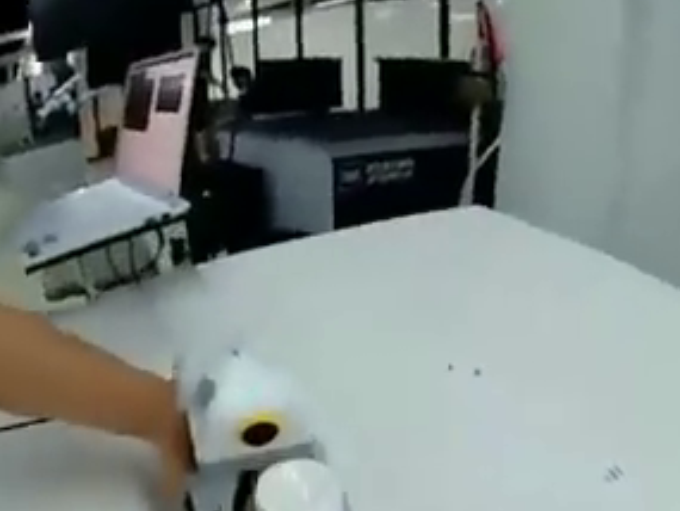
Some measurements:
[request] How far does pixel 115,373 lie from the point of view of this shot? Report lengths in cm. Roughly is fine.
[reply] about 36 cm
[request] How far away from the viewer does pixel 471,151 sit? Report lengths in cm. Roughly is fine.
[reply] about 309 cm
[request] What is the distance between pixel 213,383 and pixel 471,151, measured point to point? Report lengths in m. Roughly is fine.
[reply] about 3.05 m
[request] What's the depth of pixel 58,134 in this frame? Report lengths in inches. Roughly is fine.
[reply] about 161 in
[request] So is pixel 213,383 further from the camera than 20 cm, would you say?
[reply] yes
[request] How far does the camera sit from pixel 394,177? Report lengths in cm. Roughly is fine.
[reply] about 279 cm
